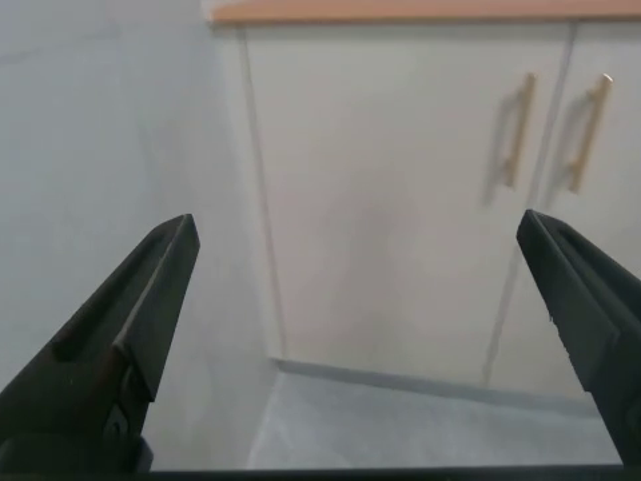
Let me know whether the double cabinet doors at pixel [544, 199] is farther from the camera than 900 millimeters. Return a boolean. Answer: False
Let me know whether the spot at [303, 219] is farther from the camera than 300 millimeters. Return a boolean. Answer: True
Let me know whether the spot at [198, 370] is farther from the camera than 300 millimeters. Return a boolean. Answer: True
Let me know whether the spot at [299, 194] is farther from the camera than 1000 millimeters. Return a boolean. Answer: False
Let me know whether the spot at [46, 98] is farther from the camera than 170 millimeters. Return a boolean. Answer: True
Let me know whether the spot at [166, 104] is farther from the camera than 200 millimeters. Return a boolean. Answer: True
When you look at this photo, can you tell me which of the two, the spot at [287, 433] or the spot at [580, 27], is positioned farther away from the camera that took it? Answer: spot at [287, 433]
